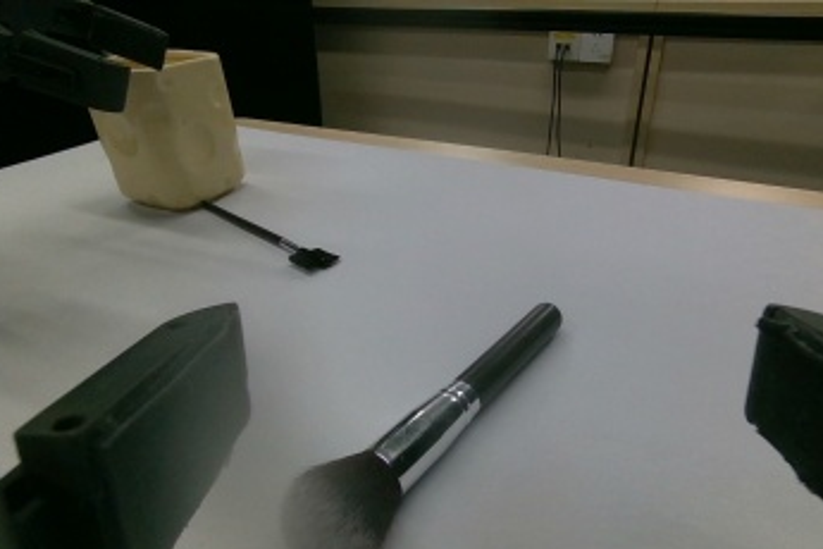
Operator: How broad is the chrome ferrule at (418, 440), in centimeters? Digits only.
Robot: 1.8
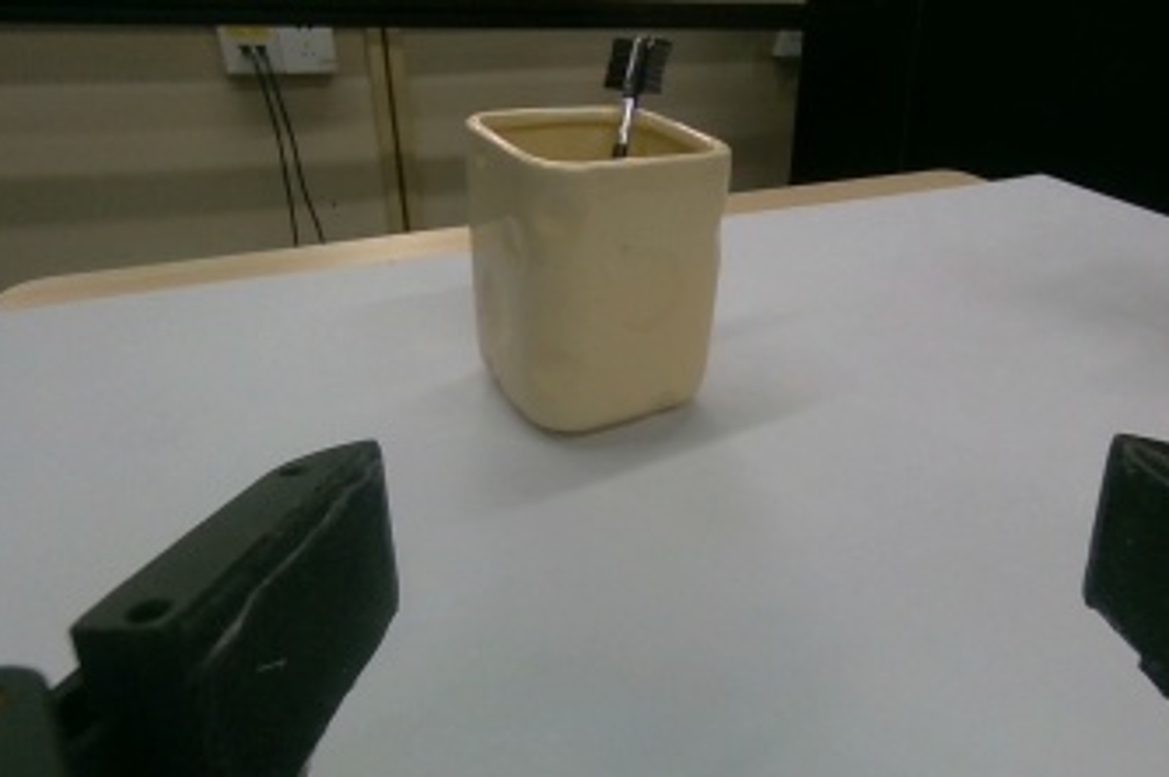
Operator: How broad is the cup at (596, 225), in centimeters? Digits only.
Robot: 9.5
